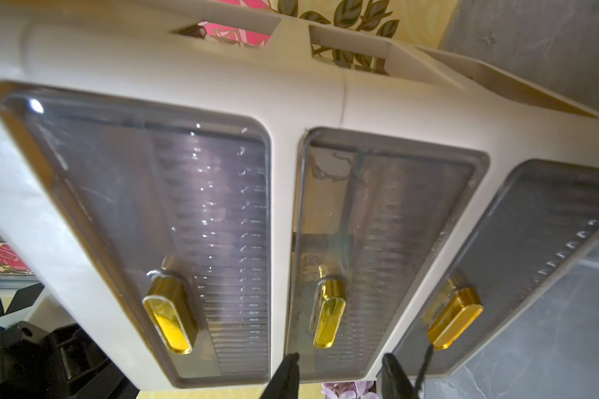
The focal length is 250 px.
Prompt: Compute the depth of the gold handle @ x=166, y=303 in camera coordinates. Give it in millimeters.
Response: Depth: 101 mm.

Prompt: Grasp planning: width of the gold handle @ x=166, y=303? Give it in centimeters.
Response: The gold handle @ x=166, y=303: about 1.6 cm.

